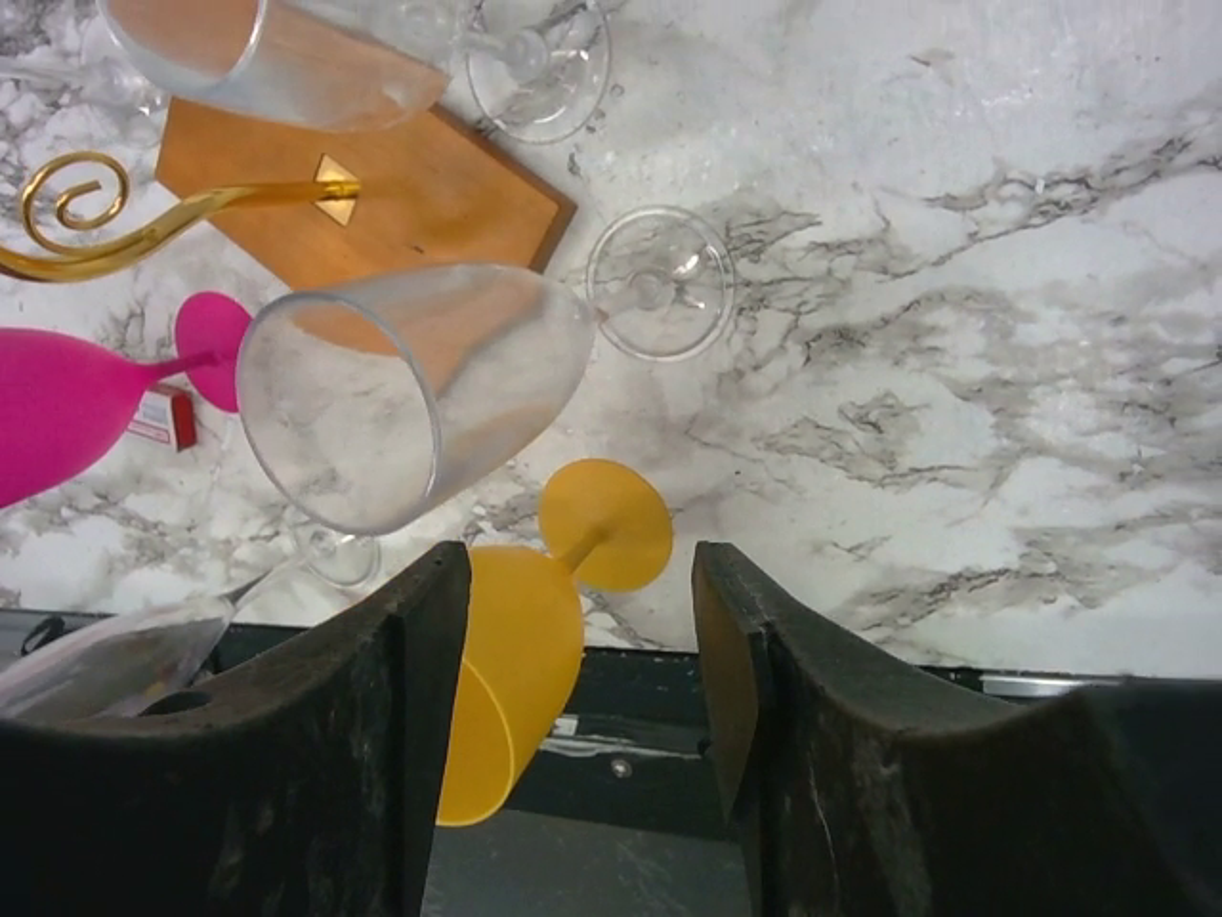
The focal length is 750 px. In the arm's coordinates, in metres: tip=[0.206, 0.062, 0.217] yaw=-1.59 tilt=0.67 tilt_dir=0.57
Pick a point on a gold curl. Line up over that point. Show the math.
Gold curl: at (83, 262)
Going straight down, the gripper lands at: (780, 359)
Offset right in the image ~ -0.225 m
Offset up in the image ~ 0.046 m
Image right, in the arm's axes = (cos(yaw), sin(yaw)) = (cos(-1.59), sin(-1.59)) = (-0.019, -1.000)
Image up, in the arm's axes = (-sin(yaw), cos(yaw)) = (1.000, -0.019)
Move = offset right * image right + offset up * image up = -0.225 * (-0.019, -1.000) + 0.046 * (1.000, -0.019) = (0.050, 0.224) m
Target = tip + move = (0.206, 0.062) + (0.050, 0.224) = (0.256, 0.286) m
Length of the move = sqrt(0.050**2 + 0.224**2) = 0.230 m
Already lined up (within 0.02 m)? 0.230 >= 0.02, so no
